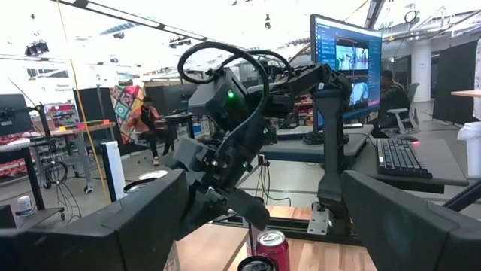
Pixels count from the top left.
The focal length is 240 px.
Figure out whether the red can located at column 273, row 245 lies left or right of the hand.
Right

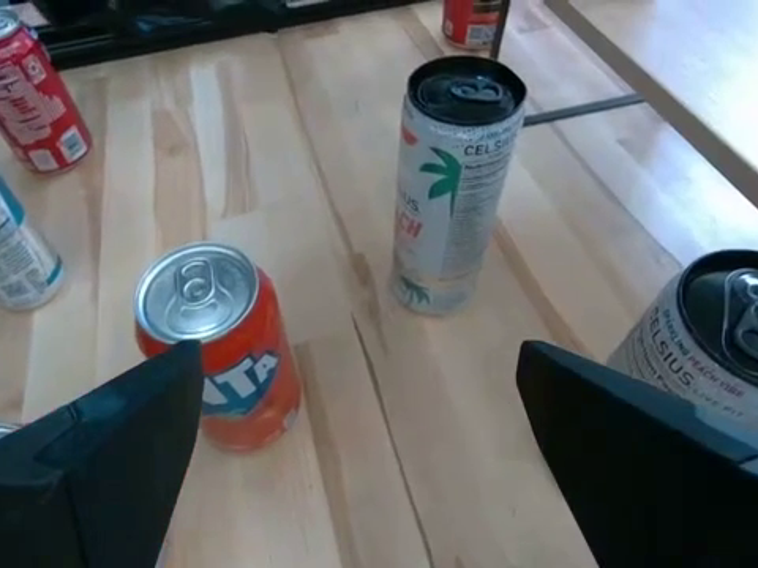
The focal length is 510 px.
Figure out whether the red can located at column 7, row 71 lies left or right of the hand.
Left

